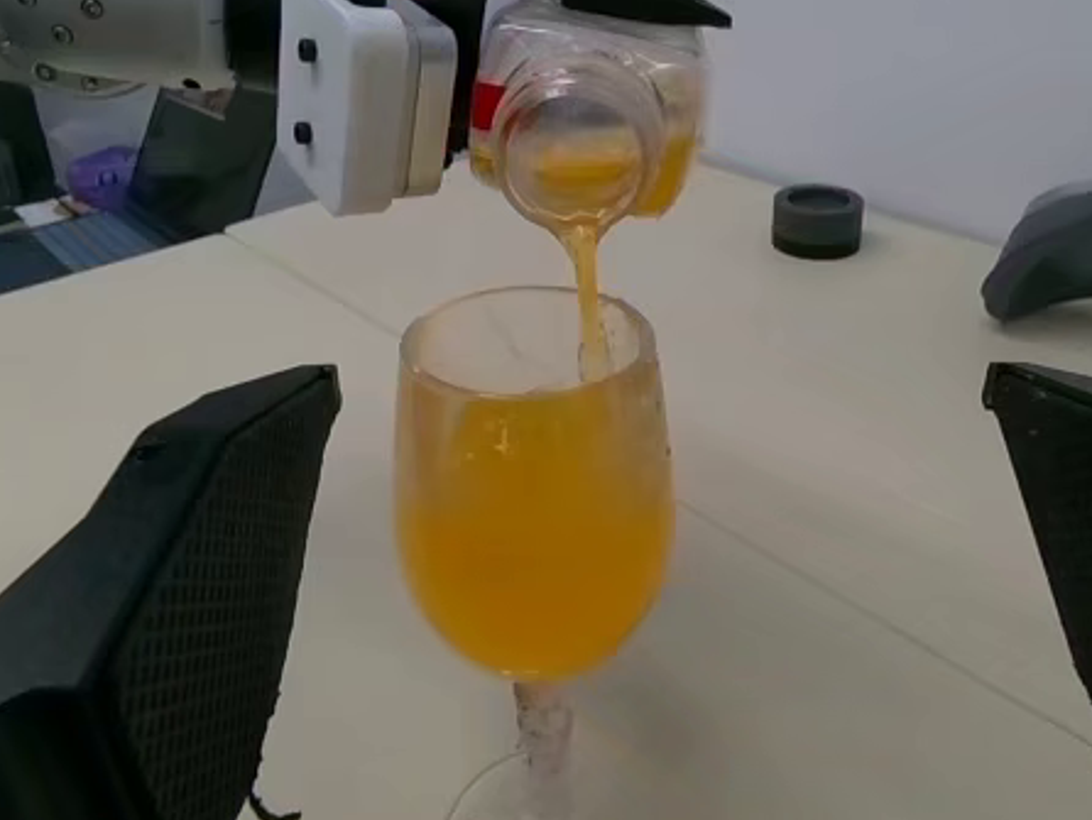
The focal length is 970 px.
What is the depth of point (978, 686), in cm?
33.0
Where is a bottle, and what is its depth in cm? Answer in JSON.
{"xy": [586, 118], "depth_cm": 22.3}
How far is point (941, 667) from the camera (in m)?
0.34
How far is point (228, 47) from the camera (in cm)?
26.7
